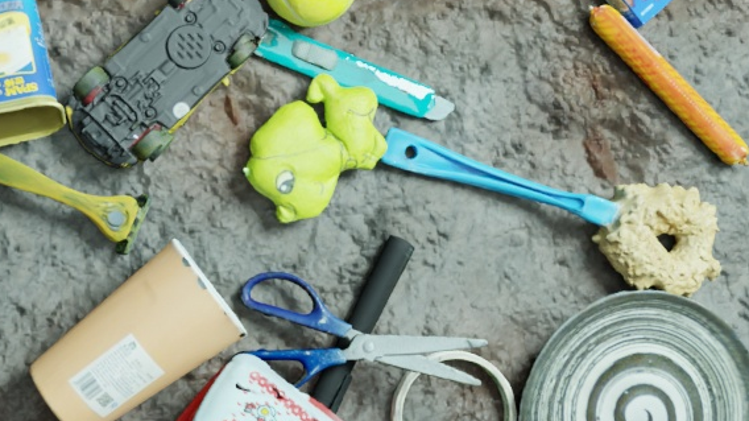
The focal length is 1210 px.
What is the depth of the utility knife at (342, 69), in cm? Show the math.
Edges: (265, 36), (445, 118)
True size across the line of sight ≈ 13.7 cm
Size in pixels = √((445 - 265)² + (118 - 36)²) = 198 px
Depth = focal length × true size / size in pixels = 1210 × 13.7 / 198 = 83.7 cm
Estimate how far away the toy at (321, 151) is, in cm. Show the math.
Edges: (258, 193), (374, 94)
True size across the line of sight ≈ 10.4 cm
Size in pixels = √((374 - 258)² + (193 - 94)²) = 153 px
Depth = focal length × true size / size in pixels = 1210 × 10.4 / 153 = 82.2 cm
